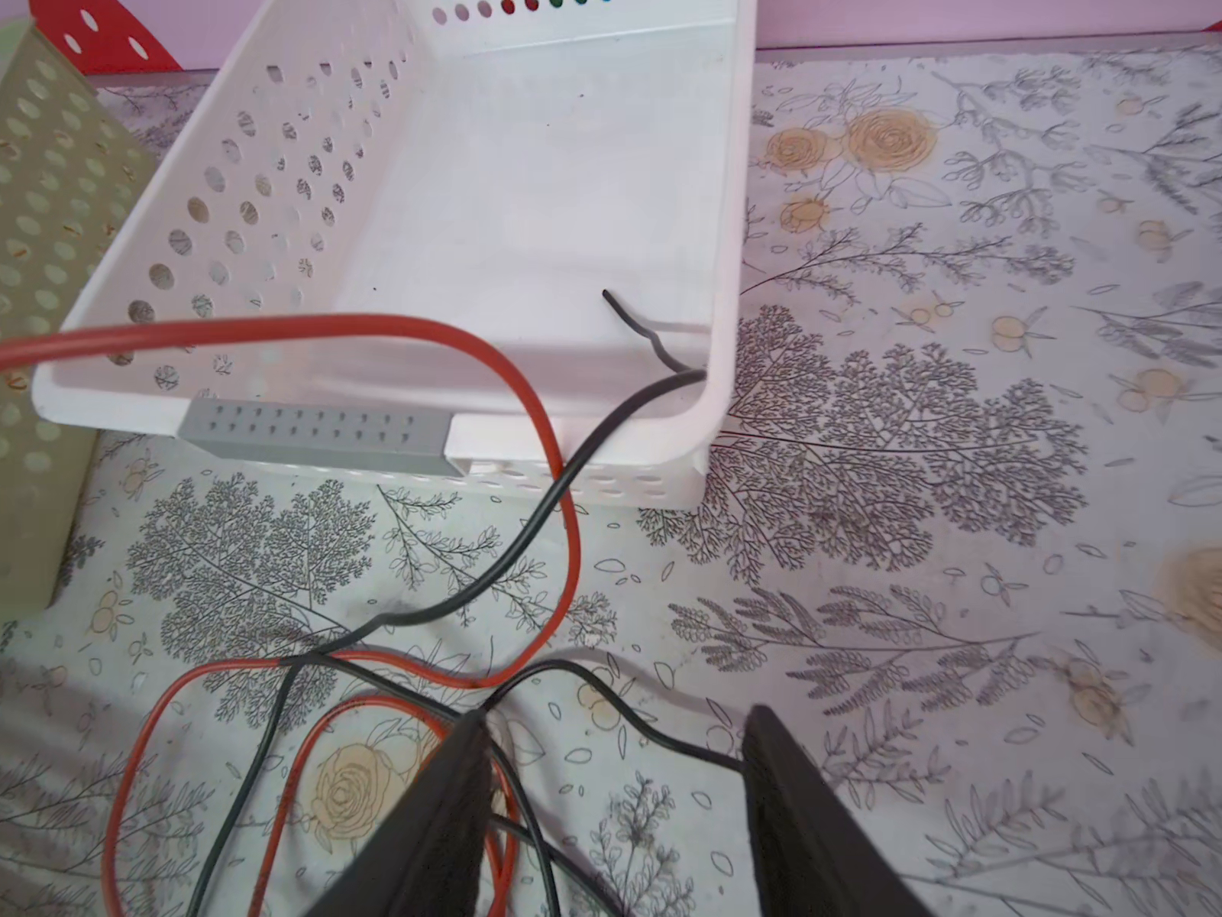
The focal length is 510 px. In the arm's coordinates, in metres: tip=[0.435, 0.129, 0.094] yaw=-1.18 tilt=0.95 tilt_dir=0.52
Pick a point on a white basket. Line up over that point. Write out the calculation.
White basket: pixel (735, 238)
Where the gripper would land: (654, 732)
Error right in the picture ≈ 0.033 m
Error up in the picture ≈ 0.101 m
Picture right, in the arm's axes = (cos(yaw), sin(yaw)) = (cos(-1.18), sin(-1.18)) = (0.381, -0.925)
Picture up, in the arm's axes = (-sin(yaw), cos(yaw)) = (0.925, 0.381)
Move = error right × picture right + error up × picture up = 0.033 × (0.381, -0.925) + 0.101 × (0.925, 0.381) = (0.106, 0.008) m
New position = tip + move = (0.435, 0.129) + (0.106, 0.008) = (0.541, 0.137) m
Distance to move = √(0.106² + 0.008²) = 0.106 m
Already lined up (within 0.02 m)? 0.106 ≥ 0.02, so no
